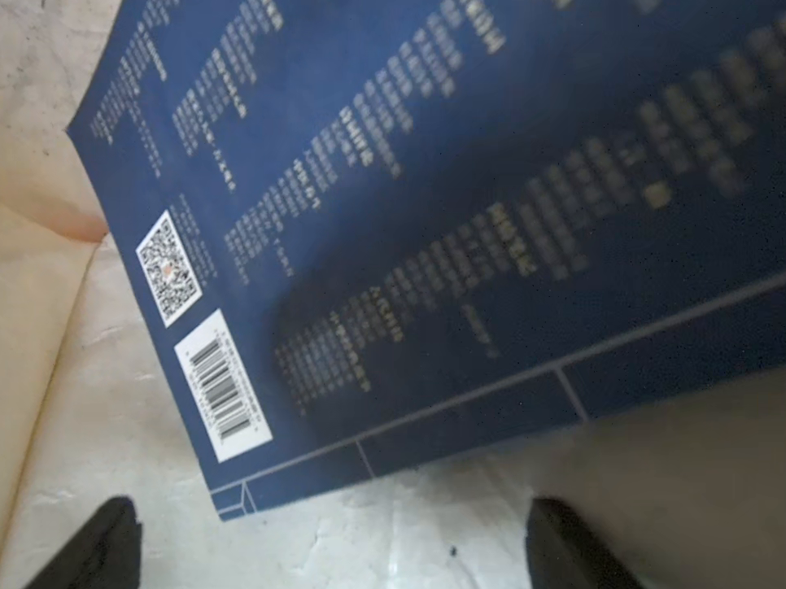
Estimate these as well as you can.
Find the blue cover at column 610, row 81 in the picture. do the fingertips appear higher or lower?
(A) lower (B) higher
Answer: (A) lower
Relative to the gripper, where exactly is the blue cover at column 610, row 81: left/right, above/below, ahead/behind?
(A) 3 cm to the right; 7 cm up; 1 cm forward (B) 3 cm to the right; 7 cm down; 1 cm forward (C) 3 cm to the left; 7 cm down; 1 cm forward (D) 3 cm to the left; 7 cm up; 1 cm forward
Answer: (A) 3 cm to the right; 7 cm up; 1 cm forward
